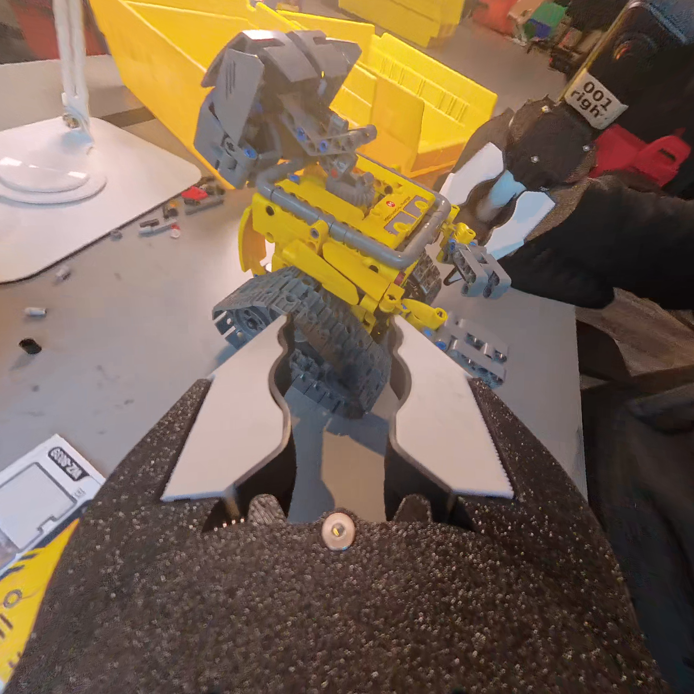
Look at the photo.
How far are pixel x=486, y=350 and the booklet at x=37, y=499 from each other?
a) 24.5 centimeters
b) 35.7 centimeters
a
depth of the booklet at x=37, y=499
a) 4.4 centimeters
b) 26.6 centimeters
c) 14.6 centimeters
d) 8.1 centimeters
c
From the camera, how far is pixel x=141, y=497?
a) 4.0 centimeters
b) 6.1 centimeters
b
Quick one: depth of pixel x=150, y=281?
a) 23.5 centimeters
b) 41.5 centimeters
a
